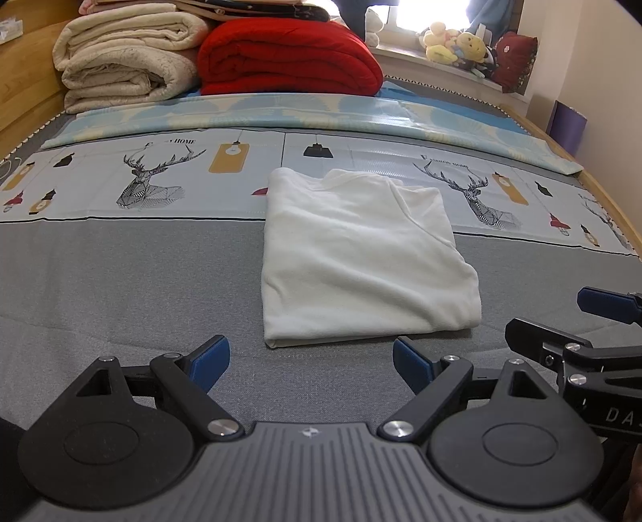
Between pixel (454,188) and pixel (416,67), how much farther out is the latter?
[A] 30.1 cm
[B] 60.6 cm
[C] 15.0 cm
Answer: B
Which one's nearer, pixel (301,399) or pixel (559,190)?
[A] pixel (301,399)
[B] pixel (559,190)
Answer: A
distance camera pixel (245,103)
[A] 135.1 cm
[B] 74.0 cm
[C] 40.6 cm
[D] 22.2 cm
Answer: B
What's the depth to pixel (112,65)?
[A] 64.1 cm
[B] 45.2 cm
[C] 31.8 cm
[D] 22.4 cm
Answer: A
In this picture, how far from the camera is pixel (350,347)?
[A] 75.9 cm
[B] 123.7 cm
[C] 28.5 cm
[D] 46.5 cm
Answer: C
